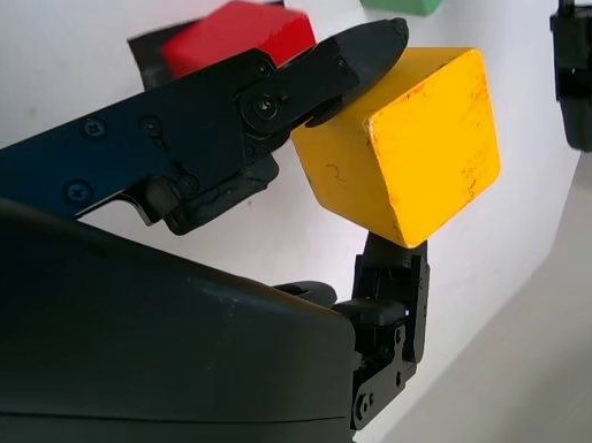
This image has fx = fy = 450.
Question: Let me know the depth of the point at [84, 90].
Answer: It's roughly 0.188m from the lens.

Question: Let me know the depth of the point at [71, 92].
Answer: It's roughly 0.185m from the lens.

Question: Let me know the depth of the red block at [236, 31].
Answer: It's roughly 0.187m from the lens.

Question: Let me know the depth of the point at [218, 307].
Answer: It's roughly 0.069m from the lens.

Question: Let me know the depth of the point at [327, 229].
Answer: It's roughly 0.340m from the lens.

